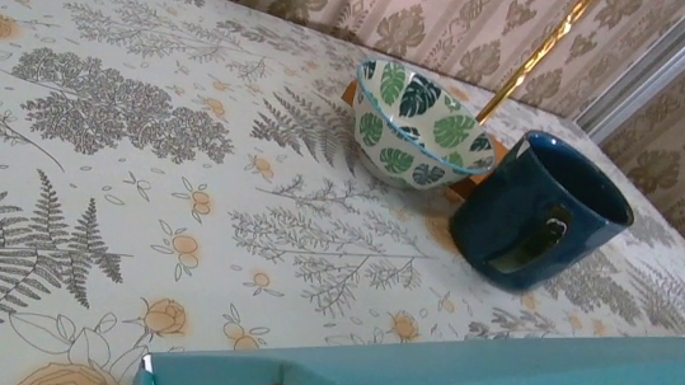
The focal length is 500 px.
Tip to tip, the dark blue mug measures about 11.6 cm.
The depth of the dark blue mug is 30.8 cm.
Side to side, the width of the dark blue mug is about 8.0 cm.
